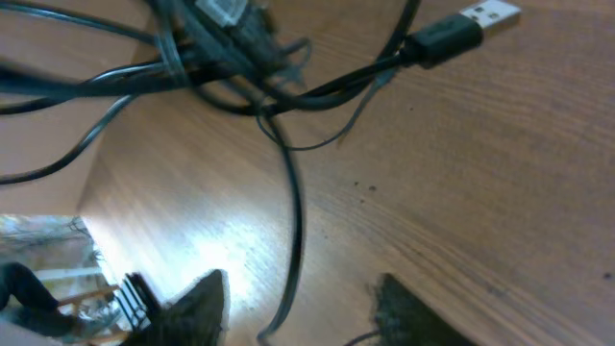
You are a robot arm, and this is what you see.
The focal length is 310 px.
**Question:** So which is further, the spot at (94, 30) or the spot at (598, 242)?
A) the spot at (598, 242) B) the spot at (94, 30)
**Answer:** B

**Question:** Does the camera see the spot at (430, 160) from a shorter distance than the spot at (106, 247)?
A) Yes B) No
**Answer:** A

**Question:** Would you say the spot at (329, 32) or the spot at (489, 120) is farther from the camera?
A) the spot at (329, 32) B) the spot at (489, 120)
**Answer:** A

